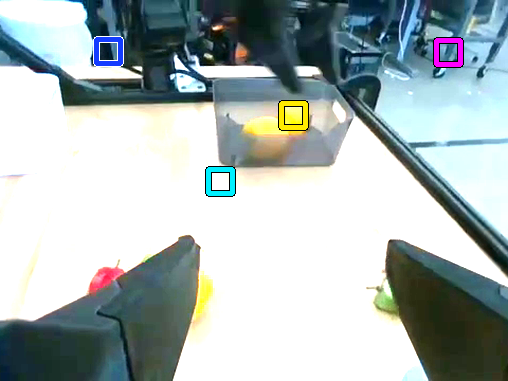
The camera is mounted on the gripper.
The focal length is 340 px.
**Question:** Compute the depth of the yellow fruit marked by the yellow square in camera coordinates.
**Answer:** 20.7 inches

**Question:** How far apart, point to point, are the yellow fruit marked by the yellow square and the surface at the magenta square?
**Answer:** 144.3 inches

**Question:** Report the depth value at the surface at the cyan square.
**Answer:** 18.5 inches

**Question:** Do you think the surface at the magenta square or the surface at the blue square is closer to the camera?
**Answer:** The surface at the blue square

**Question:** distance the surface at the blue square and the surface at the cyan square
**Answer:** 101.4 inches

